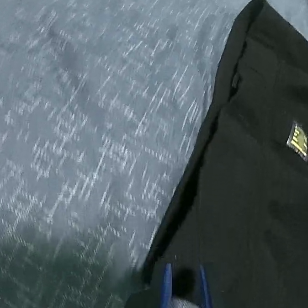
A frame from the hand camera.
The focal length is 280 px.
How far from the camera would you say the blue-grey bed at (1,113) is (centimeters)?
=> About 15.3 centimeters.
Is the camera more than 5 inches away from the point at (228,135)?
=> Yes.
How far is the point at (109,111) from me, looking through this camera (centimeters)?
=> About 18.3 centimeters.
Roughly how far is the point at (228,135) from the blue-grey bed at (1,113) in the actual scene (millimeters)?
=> About 153 millimeters.
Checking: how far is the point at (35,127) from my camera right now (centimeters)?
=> About 15.9 centimeters.
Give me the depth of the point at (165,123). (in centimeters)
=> About 19.6 centimeters.
